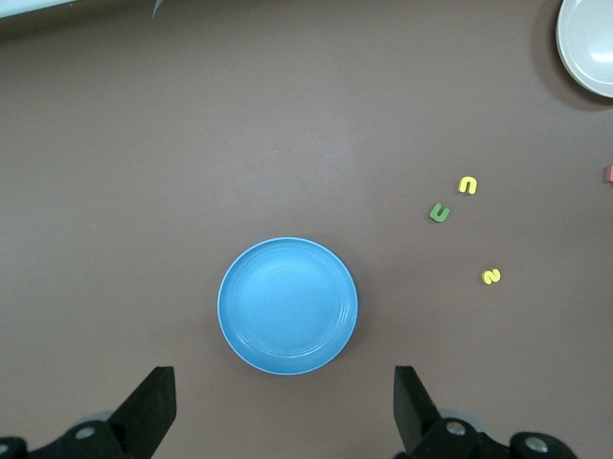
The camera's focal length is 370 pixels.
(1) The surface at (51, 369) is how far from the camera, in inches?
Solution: 21 in
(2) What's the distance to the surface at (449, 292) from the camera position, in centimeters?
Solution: 55 cm
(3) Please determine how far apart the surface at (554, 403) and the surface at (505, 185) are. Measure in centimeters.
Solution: 34 cm
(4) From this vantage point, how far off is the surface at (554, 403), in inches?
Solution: 22 in
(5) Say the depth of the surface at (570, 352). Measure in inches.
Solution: 22 in
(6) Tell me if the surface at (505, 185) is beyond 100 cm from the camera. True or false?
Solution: false
